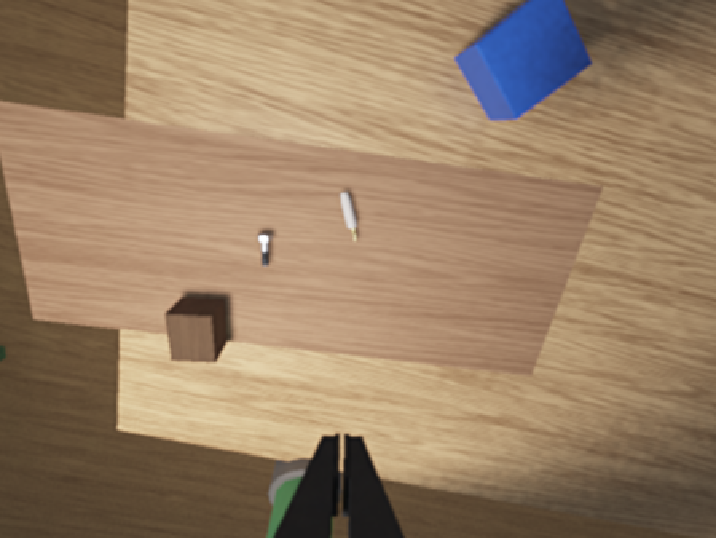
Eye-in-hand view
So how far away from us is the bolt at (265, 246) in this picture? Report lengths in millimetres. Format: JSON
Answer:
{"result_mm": 354}
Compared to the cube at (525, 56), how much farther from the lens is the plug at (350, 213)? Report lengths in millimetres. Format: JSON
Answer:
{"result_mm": 86}
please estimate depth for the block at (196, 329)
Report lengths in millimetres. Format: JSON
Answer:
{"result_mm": 351}
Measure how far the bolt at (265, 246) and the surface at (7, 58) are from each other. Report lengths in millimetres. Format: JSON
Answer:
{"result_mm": 1007}
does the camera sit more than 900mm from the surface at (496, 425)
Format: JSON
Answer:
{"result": false}
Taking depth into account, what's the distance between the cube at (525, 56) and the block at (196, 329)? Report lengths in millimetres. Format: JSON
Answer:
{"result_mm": 346}
